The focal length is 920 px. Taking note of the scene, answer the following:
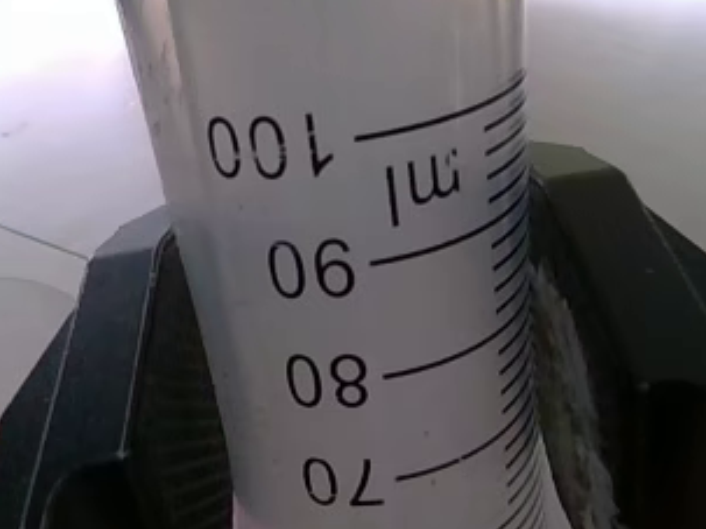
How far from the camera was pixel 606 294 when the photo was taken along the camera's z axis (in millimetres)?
70

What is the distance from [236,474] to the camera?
0.297ft

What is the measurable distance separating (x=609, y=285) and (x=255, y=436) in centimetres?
3.5

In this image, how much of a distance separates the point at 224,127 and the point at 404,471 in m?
0.036

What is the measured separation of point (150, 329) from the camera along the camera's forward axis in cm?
7.4

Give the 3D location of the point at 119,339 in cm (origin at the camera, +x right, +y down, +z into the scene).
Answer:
(-1.9, 0.6, 7.3)

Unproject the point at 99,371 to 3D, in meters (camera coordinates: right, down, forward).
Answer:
(-0.019, 0.008, 0.070)

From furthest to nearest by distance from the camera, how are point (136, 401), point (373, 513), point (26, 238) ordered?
point (26, 238) > point (373, 513) > point (136, 401)

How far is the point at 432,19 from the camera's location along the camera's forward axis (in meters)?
0.069

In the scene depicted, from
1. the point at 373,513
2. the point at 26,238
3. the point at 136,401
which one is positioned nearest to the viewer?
the point at 136,401

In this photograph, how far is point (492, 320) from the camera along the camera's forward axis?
0.084m

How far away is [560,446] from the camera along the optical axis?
0.284 ft

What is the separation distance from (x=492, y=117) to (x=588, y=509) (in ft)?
0.105

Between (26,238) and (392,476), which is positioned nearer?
(392,476)

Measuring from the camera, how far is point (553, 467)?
91 millimetres

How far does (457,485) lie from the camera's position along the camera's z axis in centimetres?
8.9

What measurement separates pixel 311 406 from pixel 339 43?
0.106 ft

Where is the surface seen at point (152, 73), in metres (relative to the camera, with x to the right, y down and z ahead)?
(-0.016, -0.016, 0.074)

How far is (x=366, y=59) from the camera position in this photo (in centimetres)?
6.9

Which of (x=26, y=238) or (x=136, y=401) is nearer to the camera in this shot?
(x=136, y=401)
